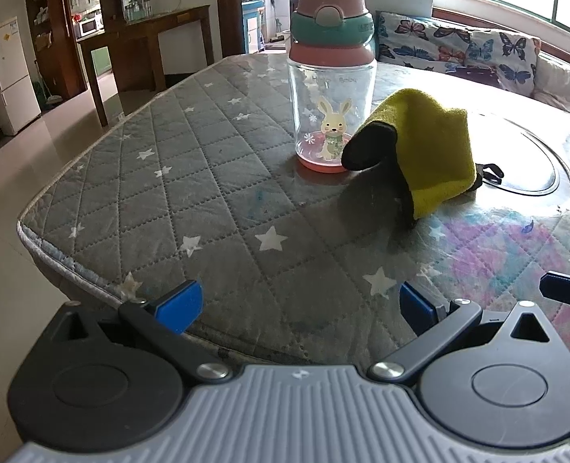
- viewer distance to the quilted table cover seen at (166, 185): 12 in
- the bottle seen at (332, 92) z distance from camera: 9 in
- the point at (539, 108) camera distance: 19 in
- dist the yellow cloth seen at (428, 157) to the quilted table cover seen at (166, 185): 11 in
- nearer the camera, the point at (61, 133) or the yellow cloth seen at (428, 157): the yellow cloth seen at (428, 157)
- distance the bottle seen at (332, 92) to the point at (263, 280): 6 in
